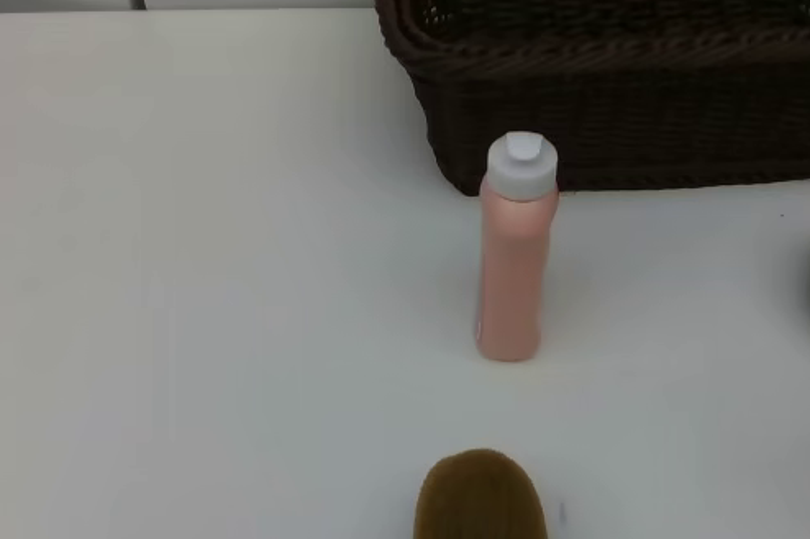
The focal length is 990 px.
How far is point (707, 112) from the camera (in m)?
0.488
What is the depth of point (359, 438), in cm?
44.0
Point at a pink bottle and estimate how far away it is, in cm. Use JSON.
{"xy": [518, 192], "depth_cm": 38.7}
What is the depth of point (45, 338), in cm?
47.2
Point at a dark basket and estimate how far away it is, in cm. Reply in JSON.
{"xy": [656, 89], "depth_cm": 47.2}
